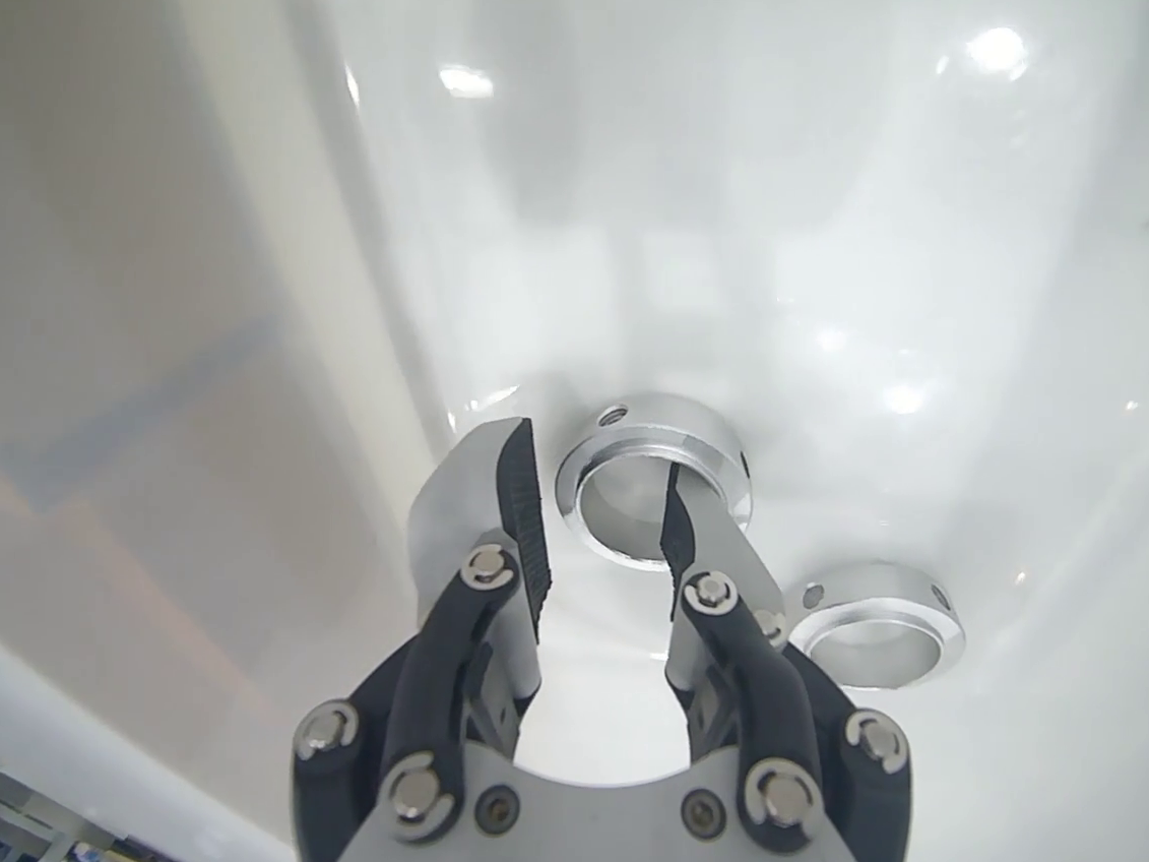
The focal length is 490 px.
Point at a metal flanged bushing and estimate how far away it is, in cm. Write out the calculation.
Pixel: (613, 478)
Opposite edges: (567, 521), (736, 436)
Size in pixels = √((736 - 567)² + (521 - 436)²) = 189 px
Physical size ≈ 4.9 cm
Depth = focal length × physical size / size in pixels = 490 × 4.9 / 189 = 12.7 cm
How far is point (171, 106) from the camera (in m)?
0.09
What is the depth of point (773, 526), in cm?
13.6
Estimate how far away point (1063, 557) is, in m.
0.12
